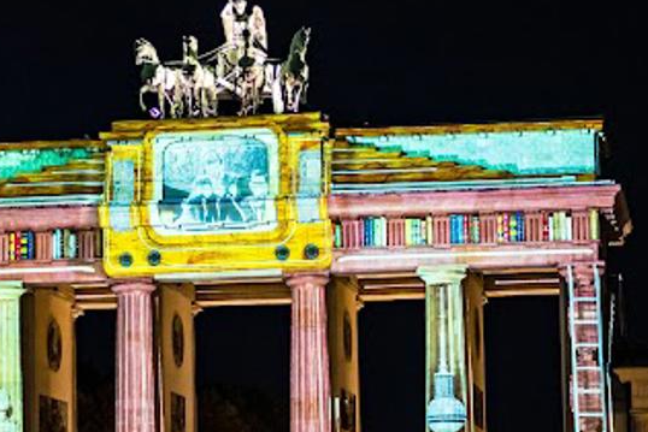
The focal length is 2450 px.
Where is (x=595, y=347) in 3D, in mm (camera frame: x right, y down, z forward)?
(8730, 4226, 79044)

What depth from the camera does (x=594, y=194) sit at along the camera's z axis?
260ft

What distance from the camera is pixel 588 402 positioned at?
260ft

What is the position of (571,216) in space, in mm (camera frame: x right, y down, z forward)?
(8017, 5, 79761)

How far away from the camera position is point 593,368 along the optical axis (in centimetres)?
7890

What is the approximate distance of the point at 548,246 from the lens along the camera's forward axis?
262 feet

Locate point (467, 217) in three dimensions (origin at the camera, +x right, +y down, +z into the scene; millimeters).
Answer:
(4695, 42, 80199)

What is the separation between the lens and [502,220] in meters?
80.1

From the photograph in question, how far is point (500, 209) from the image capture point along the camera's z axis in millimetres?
79994

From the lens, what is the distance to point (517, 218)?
80.1 m

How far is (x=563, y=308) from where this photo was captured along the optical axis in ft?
263

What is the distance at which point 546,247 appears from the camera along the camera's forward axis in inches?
3145
